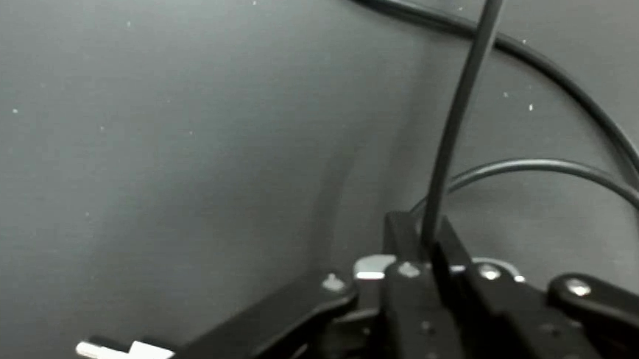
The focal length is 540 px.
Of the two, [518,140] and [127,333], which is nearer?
[127,333]

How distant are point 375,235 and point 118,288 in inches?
4.12

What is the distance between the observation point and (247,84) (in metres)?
0.215

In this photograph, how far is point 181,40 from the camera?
209 millimetres

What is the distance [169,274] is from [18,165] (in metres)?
0.069

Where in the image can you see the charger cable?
(464, 88)

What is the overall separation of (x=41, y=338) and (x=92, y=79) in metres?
0.101

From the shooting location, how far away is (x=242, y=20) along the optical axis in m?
0.213

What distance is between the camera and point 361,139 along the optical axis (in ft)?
0.736

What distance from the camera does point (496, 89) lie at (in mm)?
234

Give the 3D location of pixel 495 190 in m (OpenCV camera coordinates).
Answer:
(0.077, 0.005, 0.237)

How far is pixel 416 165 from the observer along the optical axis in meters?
0.229

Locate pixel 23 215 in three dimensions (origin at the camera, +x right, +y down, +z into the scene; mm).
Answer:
(-111, 13, 202)

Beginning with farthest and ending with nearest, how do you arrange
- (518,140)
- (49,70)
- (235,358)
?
(518,140) → (49,70) → (235,358)

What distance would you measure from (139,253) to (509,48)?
175 millimetres

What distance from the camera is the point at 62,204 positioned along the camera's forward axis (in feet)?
0.671

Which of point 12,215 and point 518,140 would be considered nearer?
point 12,215

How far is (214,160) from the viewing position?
214 mm
